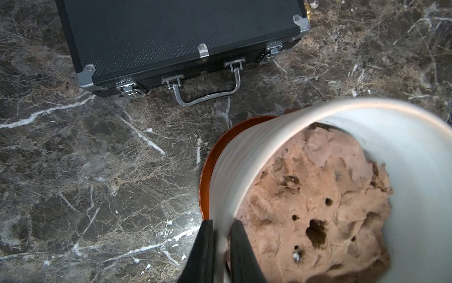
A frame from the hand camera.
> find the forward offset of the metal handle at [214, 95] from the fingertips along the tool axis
Around 7.4 in to go.
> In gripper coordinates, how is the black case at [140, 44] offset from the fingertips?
It needs 3.9 in left, 3.7 in up and 6.1 in forward.
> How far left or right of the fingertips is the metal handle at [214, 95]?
Roughly 0.5 in left for the metal handle at [214, 95].
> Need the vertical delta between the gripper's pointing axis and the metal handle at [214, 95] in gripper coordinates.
Approximately 1.2 in up.
